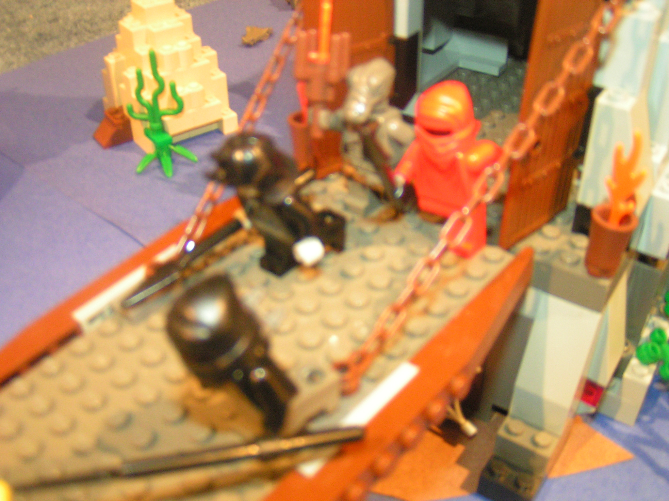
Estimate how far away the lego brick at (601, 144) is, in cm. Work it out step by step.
Opposite edges: (612, 88), (591, 207)
True span ≈ 3.2 cm
Apparent span = sqrt((612 - 591)^2 + (207 - 88)^2) = 121 px
Focal length ≈ 730 px
Distance from the camera = focal length * true span / apparent span = 730 * 3.2 / 121 = 19.3 cm
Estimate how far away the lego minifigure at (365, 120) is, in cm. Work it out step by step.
Opposite edges: (350, 69), (391, 200)
True span ≈ 3.7 cm
Apparent span = sqrt((391 - 350)^2 + (200 - 69)^2) = 137 px
Distance from the camera = focal length * true span / apparent span = 730 * 3.7 / 137 = 19.7 cm
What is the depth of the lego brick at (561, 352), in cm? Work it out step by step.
Opposite edges: (565, 300), (530, 425)
True span ≈ 3.6 cm
Apparent span = sqrt((565 - 530)^2 + (425 - 300)^2) = 130 px
Distance from the camera = focal length * true span / apparent span = 730 * 3.6 / 130 = 20.2 cm
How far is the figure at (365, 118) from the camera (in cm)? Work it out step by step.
Opposite edges: (350, 69), (390, 195)
True span ≈ 3.6 cm
Apparent span = sqrt((390 - 350)^2 + (195 - 69)^2) = 132 px
Distance from the camera = focal length * true span / apparent span = 730 * 3.6 / 132 = 19.9 cm
